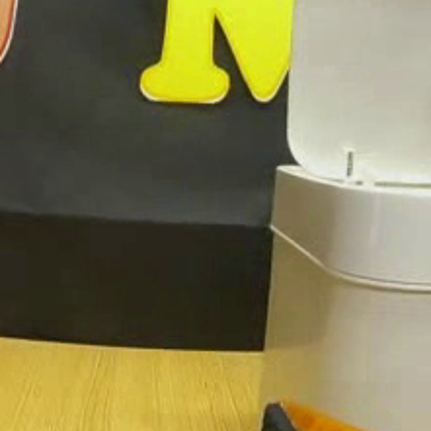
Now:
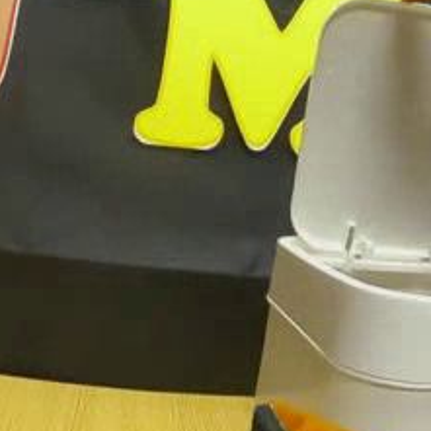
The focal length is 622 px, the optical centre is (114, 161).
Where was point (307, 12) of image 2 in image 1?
out of view
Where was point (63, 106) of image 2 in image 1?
[69, 68]
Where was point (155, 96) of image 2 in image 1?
[159, 53]
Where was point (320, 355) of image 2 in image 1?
[319, 267]
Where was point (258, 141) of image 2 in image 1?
[264, 92]
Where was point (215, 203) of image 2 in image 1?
[224, 156]
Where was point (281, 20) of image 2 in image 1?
out of view
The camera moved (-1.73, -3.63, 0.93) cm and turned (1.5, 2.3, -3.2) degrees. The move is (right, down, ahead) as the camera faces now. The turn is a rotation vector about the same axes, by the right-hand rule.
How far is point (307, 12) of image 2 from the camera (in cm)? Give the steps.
In image 1: out of view, so can't triangulate
Depth by eye: about 75.8 cm
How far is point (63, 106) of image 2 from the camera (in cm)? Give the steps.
In image 1: (69, 68)
Lens distortion: too large to triangulate
Depth by eye: about 74.7 cm
